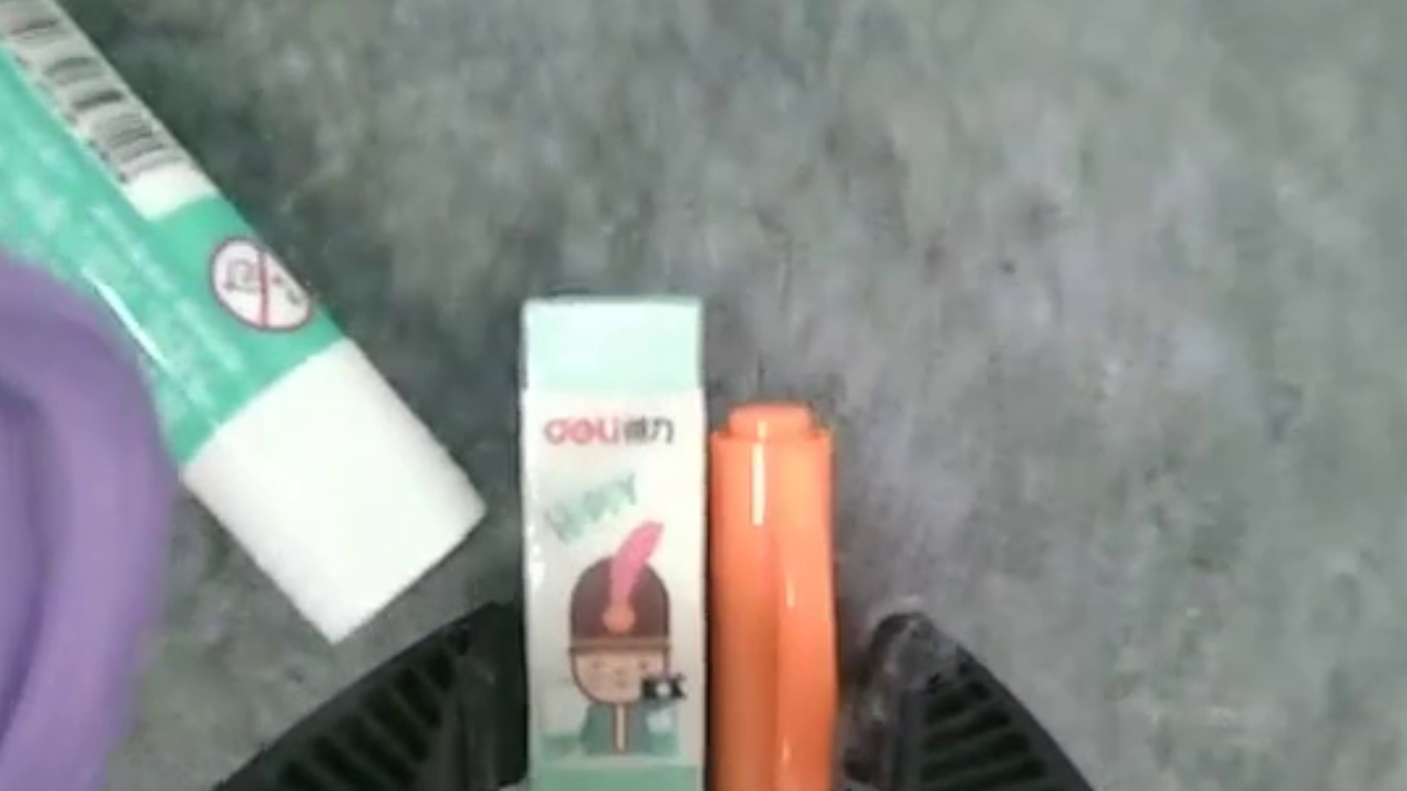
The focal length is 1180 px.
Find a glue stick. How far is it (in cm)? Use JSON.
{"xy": [106, 216], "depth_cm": 10.2}
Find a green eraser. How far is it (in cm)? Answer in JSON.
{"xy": [617, 653], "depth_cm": 11.4}
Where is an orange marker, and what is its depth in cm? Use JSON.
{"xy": [774, 663], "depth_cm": 11.2}
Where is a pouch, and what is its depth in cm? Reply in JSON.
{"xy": [1, 611], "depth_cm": 12.4}
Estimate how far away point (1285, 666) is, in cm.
12.3
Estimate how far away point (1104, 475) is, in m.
0.121
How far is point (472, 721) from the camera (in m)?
0.114
